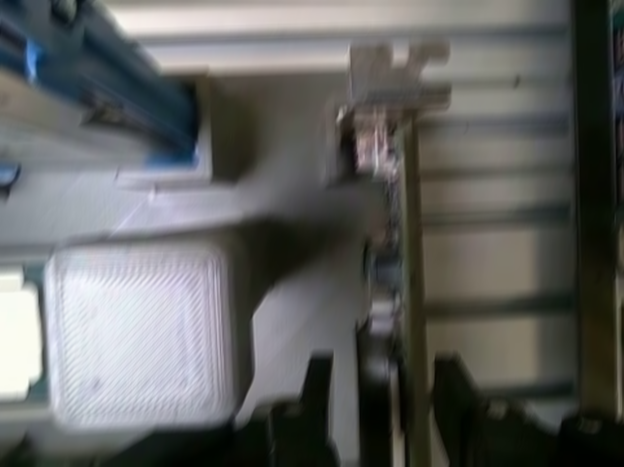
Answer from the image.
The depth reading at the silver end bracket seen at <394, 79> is 9.2 cm.
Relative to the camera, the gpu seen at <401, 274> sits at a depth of 14.0 cm.
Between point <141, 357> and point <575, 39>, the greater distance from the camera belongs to point <575, 39>.
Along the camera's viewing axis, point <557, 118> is 21.5 cm out.
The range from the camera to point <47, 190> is 21.6 cm.
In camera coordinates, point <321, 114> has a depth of 21.3 cm.
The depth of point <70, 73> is 9.4 cm.
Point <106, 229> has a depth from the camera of 21.7 cm.
